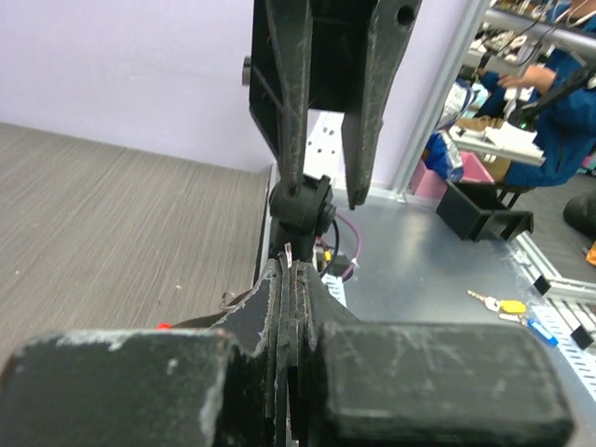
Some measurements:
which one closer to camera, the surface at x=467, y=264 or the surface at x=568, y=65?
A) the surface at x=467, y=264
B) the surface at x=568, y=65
A
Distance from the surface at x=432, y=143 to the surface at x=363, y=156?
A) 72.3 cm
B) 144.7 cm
A
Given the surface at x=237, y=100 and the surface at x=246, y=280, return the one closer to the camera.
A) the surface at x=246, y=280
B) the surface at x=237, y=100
A
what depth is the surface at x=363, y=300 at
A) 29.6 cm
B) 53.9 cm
B
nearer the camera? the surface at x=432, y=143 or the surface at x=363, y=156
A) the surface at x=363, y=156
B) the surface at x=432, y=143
A
